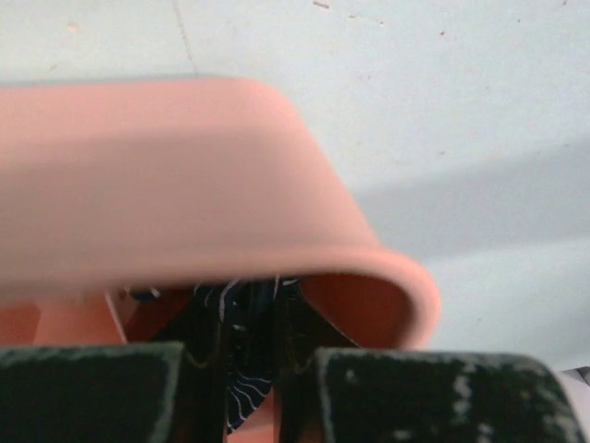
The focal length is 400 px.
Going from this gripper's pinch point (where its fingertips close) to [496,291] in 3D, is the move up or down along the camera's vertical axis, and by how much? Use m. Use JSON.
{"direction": "down", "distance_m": 0.024}

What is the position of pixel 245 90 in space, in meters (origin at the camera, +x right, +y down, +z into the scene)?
(-0.015, -0.039, 0.117)

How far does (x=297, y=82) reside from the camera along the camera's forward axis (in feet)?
0.426

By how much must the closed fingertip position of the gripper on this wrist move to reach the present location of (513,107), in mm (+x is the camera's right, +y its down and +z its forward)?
(98, -63, 10)

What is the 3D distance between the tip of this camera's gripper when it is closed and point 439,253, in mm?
112

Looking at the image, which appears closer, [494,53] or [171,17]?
[171,17]

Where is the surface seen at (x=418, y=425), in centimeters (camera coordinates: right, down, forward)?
(0.9, 1.6, 3.1)

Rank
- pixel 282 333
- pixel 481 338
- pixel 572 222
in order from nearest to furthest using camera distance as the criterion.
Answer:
pixel 282 333
pixel 572 222
pixel 481 338

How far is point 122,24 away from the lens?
10.5 centimetres

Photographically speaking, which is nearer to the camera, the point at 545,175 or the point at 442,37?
the point at 442,37

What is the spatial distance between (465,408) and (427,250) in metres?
0.188

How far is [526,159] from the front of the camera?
0.181 meters

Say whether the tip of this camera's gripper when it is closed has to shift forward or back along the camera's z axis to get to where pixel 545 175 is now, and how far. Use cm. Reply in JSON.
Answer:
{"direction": "forward", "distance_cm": 4.3}

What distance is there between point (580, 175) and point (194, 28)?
0.188m

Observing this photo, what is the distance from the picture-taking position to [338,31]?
12.2cm

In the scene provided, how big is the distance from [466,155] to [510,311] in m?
0.162

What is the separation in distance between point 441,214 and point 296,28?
11.5 centimetres

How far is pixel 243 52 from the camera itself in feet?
0.390

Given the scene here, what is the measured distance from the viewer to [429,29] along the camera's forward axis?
5.05 inches

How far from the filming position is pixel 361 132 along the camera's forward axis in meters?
0.150

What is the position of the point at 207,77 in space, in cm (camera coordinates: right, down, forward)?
(-2.7, -4.5, 12.1)

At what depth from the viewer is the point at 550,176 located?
19.2 cm

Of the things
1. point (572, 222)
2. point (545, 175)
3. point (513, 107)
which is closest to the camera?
point (513, 107)

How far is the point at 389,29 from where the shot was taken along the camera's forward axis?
0.125 metres

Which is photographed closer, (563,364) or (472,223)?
(472,223)
